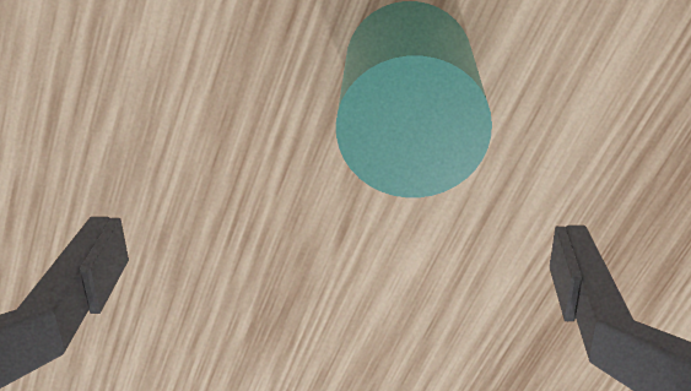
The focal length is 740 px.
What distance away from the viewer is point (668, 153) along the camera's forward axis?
0.24m

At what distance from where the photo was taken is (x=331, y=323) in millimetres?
286

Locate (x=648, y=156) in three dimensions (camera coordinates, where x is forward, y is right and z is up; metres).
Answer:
(0.244, 0.103, 0.013)

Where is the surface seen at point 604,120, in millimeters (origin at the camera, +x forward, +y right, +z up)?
(238, 86, 25)

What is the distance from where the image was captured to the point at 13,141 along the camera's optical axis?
0.833 ft

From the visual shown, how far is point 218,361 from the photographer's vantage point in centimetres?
29.8

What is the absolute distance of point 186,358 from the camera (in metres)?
0.30

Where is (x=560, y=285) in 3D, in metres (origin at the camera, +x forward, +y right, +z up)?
(0.129, 0.038, -0.016)

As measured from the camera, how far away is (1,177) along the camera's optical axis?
26.1 cm

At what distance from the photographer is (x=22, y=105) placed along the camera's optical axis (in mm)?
247

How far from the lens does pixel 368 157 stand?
193mm

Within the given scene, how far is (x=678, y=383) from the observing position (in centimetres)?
10.5
